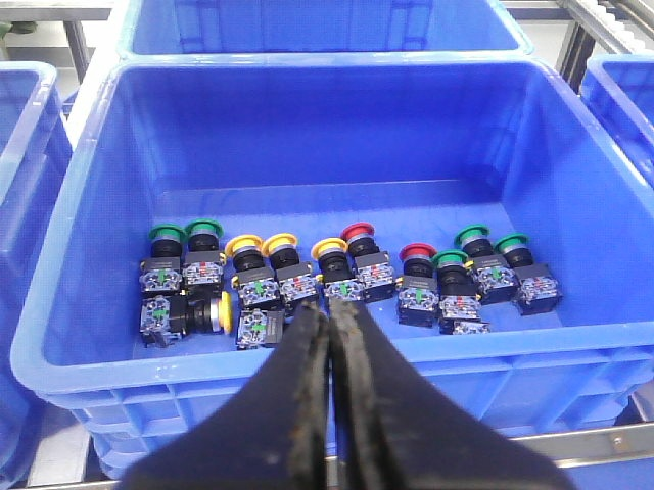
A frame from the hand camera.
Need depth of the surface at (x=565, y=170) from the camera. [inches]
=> 18.6 in.
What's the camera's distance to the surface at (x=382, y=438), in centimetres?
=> 6.1 cm.
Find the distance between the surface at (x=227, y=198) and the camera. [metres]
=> 0.569 m.
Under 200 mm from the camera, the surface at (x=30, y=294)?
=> No.
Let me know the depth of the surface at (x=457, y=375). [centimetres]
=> 31.5 cm.
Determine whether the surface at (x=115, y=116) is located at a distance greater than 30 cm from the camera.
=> Yes.
